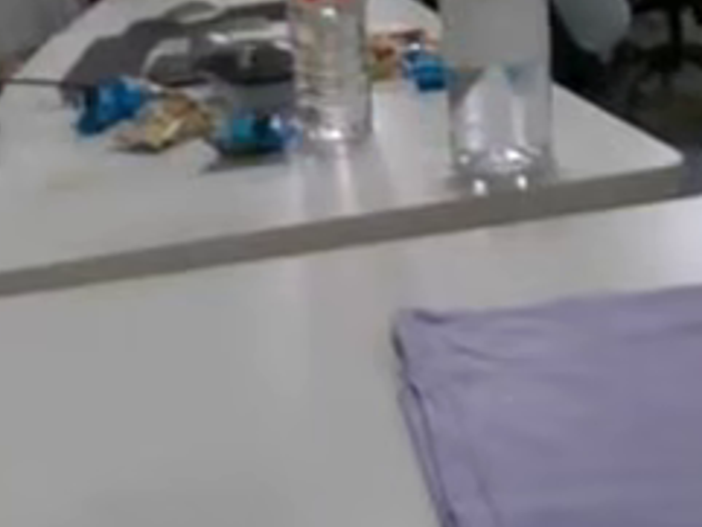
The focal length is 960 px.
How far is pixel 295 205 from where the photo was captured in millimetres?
638

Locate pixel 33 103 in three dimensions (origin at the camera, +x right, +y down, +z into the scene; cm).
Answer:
(-36.0, -18.0, 109.7)

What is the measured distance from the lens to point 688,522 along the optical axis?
0.301 metres

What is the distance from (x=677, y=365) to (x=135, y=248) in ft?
1.131

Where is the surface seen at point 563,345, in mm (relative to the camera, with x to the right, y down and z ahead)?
(91, 36, 415)

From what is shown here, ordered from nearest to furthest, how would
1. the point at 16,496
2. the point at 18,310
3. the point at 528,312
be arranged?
the point at 16,496 < the point at 528,312 < the point at 18,310

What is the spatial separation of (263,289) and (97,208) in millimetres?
230

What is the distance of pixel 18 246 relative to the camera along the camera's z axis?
63.7 centimetres

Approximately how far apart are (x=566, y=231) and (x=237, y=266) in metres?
0.185

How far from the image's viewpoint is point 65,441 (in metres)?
0.395

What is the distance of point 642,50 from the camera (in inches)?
159.78

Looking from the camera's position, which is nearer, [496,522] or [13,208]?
[496,522]

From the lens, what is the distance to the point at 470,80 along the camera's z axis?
2.062 ft

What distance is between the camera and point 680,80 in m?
4.024

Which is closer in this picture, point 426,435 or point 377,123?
point 426,435

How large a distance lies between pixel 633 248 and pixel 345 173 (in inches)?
9.49

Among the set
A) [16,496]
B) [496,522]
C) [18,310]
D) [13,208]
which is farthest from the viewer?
[13,208]

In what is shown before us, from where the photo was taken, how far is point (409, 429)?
0.371m

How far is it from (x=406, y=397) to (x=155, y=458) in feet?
0.340

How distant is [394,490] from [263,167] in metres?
0.429

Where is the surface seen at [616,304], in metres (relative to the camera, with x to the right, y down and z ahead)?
(0.122, 0.019, 0.445)

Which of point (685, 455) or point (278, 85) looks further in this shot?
point (278, 85)

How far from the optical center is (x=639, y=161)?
0.631 metres
